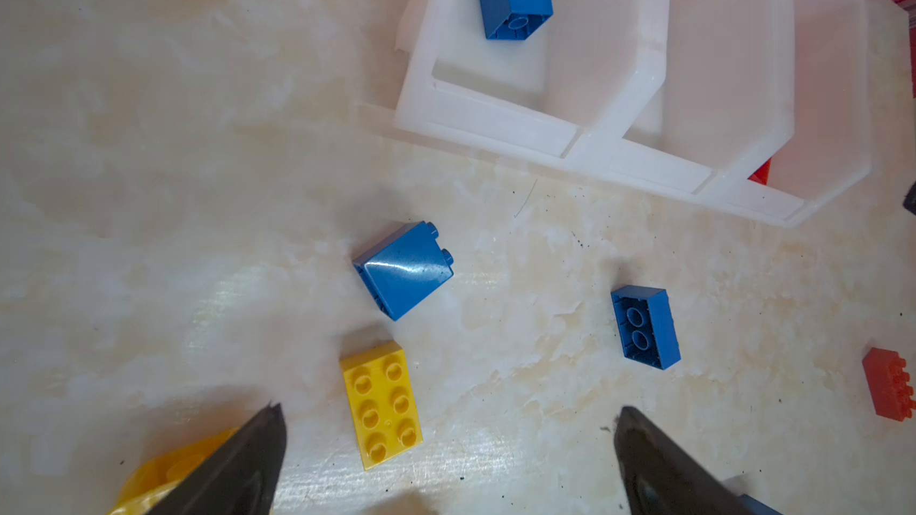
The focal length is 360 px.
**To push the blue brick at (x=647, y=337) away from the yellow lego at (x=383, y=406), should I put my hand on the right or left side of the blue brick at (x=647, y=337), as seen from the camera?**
left

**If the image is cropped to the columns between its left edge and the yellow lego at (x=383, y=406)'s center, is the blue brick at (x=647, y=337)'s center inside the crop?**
no

